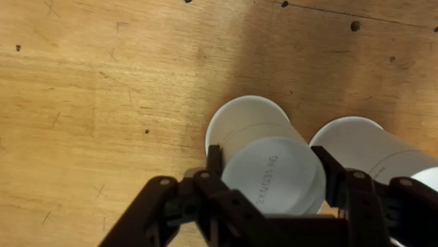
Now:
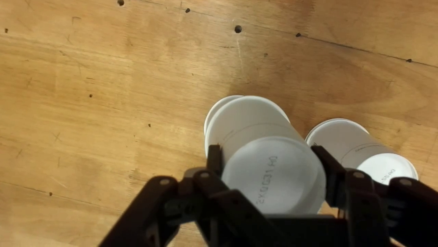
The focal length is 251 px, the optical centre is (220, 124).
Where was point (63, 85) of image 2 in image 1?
[107, 119]
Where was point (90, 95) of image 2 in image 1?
[146, 131]
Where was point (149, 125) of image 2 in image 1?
hidden
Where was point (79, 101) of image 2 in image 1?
[131, 139]
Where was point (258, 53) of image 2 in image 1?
[382, 57]
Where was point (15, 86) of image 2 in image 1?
[35, 127]
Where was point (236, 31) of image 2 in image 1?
[353, 28]
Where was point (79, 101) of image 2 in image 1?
[131, 140]
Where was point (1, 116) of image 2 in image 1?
[17, 169]
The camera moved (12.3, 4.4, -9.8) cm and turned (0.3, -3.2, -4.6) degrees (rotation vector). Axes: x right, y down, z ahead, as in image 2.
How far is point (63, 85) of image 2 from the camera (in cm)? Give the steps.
Same point in image 1: (107, 119)
Lens distortion: small
With the camera's turn undone = (107, 119) rotated by (-0.3, 3.2, 4.6) degrees = (124, 112)
Shift in x = 124 − 63 = 61 px
Pixels from centre = 124 − 220 = -96 px
Depth = (focal length × move right − pixels from centre × move ahead) ÷ shift = (251 × 12.3 − (-96) × (-9.8)) ÷ 61 = (3087.3 − 940.8) ÷ 61 = 2146.5 ÷ 61 = 35.2 cm
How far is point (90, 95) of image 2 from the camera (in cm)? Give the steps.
Same point in image 1: (146, 131)
Lens distortion: small
With the camera's turn undone = (146, 131) rotated by (-0.3, 3.2, 4.6) degrees = (161, 127)
Shift in x = 161 − 90 = 71 px
Pixels from centre = 161 − 220 = -59 px
Depth = (focal length × move right − pixels from centre × move ahead) ÷ shift = (251 × 12.3 − (-59) × (-9.8)) ÷ 71 = (3087.3 − 578.2) ÷ 71 = 2509.1 ÷ 71 = 35.3 cm
